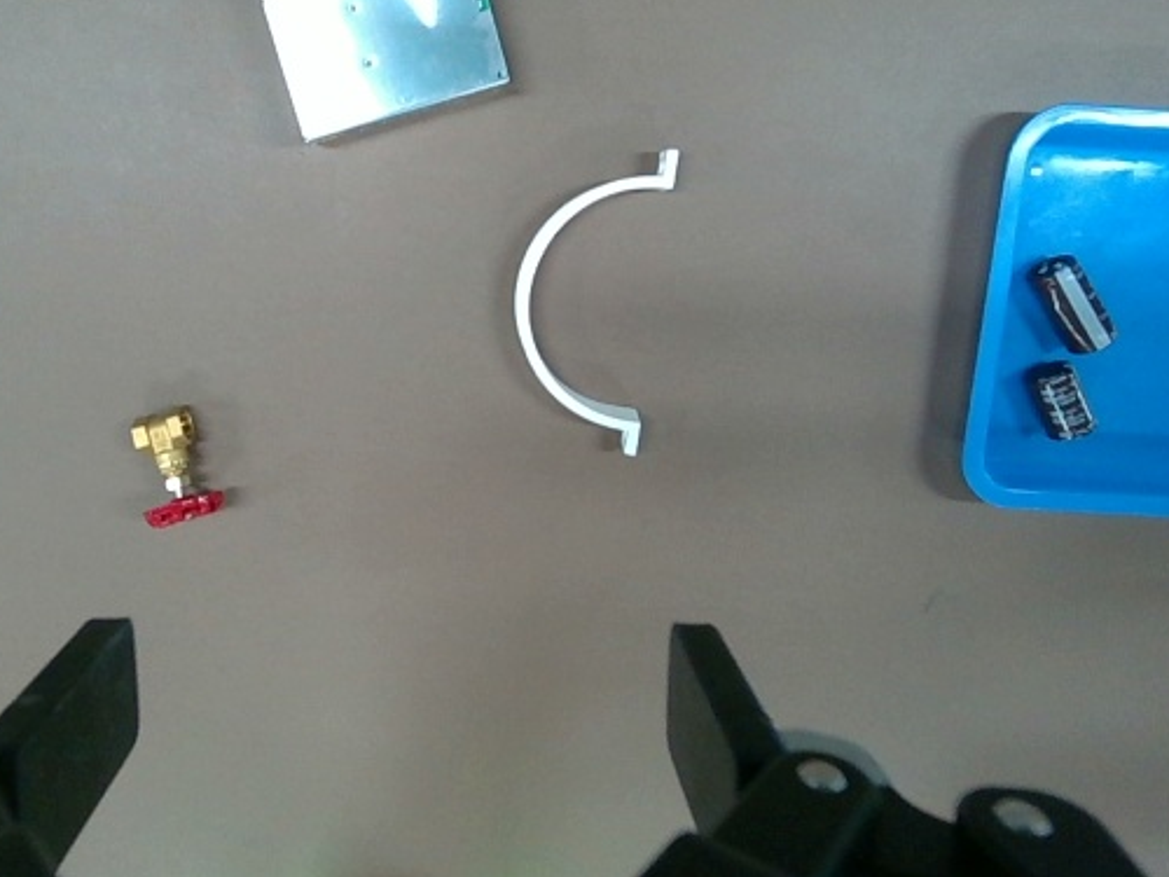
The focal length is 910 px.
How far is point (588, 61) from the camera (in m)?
0.58
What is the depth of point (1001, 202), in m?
0.57
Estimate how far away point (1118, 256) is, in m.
0.60
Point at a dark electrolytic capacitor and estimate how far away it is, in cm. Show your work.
Location: (1088, 330)
Edges: (1049, 257), (1097, 348)
Span in the image = √((1097 - 1049)² + (348 - 257)²) = 103 px
Physical span ≈ 6.7 cm
Depth = focal length · physical span / span in the image = 910 · 6.7 / 103 = 59.2 cm
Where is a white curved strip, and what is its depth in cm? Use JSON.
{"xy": [609, 415], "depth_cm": 59.5}
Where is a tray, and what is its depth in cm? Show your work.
Location: (1102, 178)
Edges: (1081, 106), (1081, 510)
Span in the image = 510 - 106 = 404 px
Physical span ≈ 26.5 cm
Depth = focal length · physical span / span in the image = 910 · 26.5 / 404 = 59.7 cm
